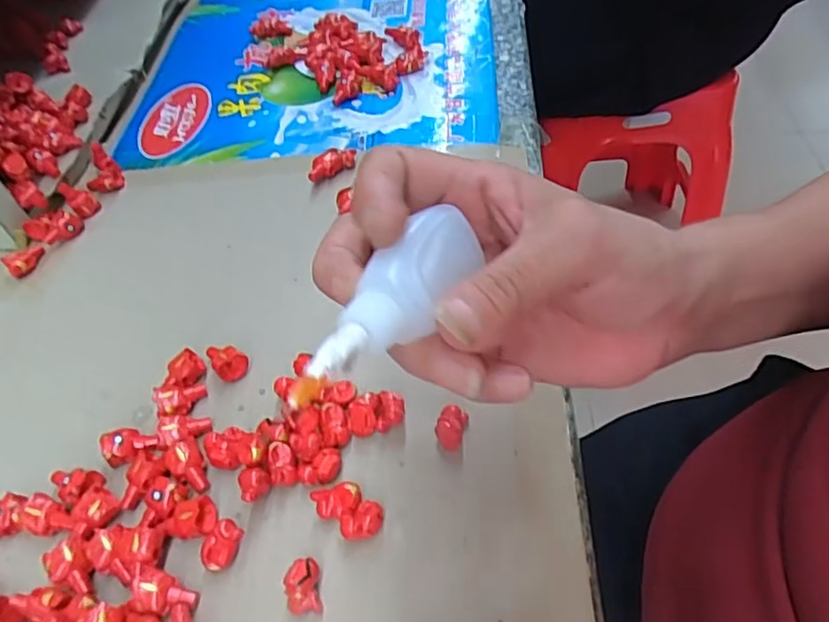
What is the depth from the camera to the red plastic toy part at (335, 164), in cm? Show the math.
Edges: (307, 174), (356, 151)
Physical span across the line of sight ≈ 3.7 cm
Apparent span = √((356 - 307)² + (174 - 151)²) = 54 px
Focal length ≈ 610 px
Distance = focal length · physical span / apparent span = 610 · 3.7 / 54 = 41.8 cm
